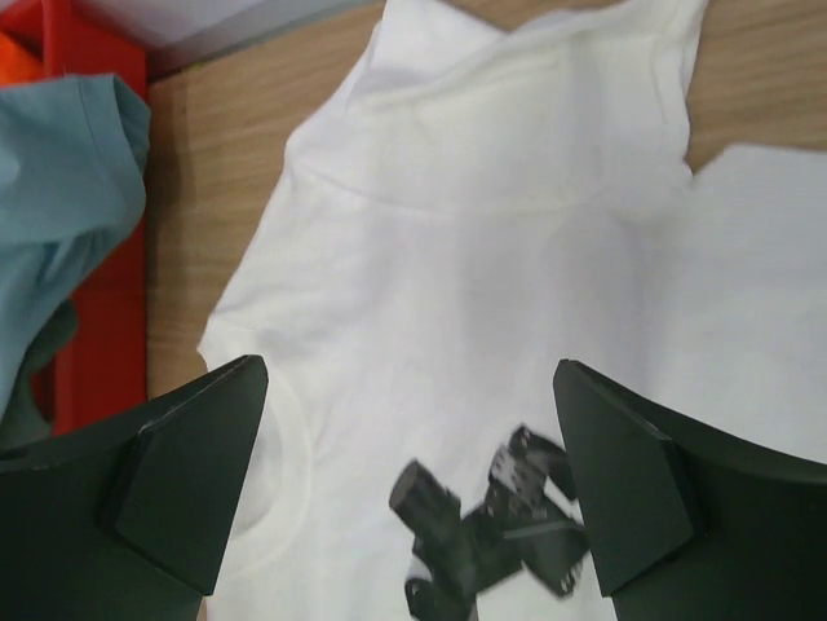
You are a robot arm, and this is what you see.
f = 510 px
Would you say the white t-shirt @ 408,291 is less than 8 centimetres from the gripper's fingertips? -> no
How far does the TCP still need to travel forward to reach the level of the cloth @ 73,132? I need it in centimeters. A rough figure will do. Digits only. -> 21
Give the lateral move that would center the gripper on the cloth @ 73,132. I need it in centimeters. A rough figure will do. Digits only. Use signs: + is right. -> -22
